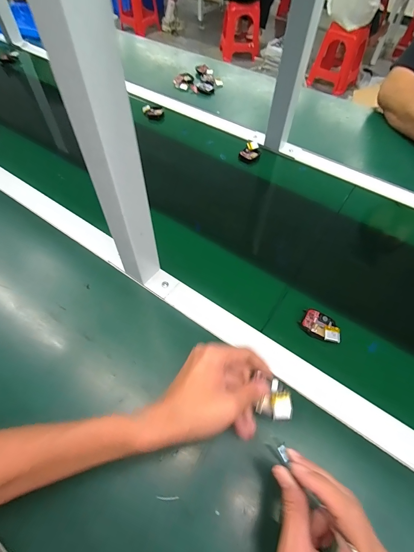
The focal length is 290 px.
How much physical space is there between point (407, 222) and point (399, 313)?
0.371m

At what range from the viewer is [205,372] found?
0.293m

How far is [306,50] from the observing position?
50.4 cm

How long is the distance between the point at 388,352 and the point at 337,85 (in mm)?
2599

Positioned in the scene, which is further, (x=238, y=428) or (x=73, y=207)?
(x=73, y=207)

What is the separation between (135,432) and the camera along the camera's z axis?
0.267 m

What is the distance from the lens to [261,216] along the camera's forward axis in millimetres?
845

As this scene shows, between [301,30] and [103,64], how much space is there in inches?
16.88

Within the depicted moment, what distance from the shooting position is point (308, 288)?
122.1 cm

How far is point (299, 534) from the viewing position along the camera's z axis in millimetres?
233

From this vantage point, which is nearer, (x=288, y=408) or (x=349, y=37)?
(x=288, y=408)

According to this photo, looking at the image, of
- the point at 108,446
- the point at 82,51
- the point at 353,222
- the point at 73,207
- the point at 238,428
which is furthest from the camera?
the point at 353,222

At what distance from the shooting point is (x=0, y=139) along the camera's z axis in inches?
26.31

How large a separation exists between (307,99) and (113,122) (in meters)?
0.717

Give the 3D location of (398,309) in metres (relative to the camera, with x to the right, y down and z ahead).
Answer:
(0.764, 0.134, 1.161)

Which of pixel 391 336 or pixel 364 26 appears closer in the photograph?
pixel 391 336

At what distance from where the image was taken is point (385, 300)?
1176 mm

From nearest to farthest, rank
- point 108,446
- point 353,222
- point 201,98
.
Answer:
point 108,446
point 201,98
point 353,222

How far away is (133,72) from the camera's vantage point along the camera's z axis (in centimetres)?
80.3

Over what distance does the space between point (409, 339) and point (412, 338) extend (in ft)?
0.039

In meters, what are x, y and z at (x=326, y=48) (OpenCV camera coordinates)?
(0.909, -1.736, 2.222)

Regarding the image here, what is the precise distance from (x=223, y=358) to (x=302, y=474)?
0.386 feet

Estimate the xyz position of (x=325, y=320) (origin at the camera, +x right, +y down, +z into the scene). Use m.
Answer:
(0.169, 0.063, 0.416)
